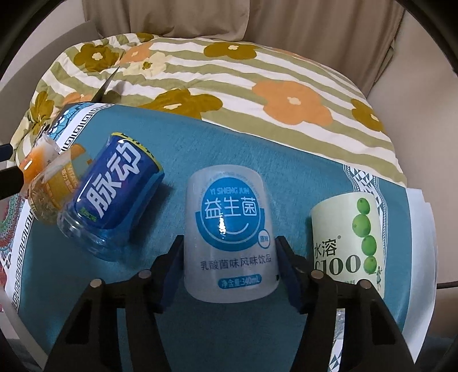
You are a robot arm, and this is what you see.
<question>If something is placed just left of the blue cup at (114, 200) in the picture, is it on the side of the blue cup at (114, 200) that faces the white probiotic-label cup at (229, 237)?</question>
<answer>No.</answer>
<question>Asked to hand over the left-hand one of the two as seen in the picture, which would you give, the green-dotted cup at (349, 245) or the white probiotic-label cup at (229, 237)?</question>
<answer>The white probiotic-label cup.</answer>
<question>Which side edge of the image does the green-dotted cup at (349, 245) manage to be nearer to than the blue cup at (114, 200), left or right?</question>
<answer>Right.</answer>
